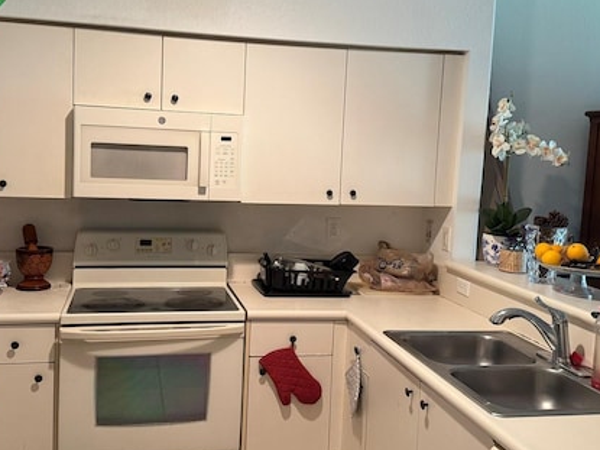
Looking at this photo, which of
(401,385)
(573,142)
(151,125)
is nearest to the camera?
(401,385)

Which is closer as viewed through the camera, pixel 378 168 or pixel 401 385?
pixel 401 385

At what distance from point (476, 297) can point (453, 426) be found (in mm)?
1045

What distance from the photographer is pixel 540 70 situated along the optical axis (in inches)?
133

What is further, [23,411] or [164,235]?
[164,235]

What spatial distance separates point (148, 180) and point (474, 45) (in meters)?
1.63

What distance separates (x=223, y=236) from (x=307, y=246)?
47 cm

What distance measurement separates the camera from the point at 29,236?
273 centimetres

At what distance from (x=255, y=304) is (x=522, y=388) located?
1096 mm

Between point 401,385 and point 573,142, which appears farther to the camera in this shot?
point 573,142

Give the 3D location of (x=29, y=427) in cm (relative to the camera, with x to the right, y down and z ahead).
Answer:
(-105, 79, 238)

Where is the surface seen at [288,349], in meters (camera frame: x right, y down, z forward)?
(-0.05, 0.51, 2.59)

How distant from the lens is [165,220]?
3.00m

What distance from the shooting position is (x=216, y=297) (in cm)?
273

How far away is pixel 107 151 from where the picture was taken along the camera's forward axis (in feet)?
8.29

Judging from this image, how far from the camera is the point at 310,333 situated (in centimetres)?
262

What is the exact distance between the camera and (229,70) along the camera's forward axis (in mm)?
2700

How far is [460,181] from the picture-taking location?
300 cm

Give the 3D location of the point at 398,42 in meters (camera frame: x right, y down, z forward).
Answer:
(0.45, -0.83, 2.84)

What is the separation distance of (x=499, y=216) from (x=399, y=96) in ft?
2.40

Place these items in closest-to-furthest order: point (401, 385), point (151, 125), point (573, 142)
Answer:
point (401, 385), point (151, 125), point (573, 142)

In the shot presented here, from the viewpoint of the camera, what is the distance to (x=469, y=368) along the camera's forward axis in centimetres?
207

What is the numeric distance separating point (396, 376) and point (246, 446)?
79cm
